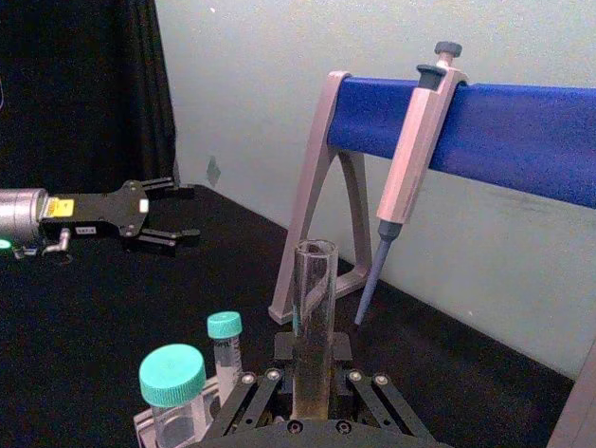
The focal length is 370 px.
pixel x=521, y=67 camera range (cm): 33.8
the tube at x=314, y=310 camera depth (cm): 13.4
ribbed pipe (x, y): not in view
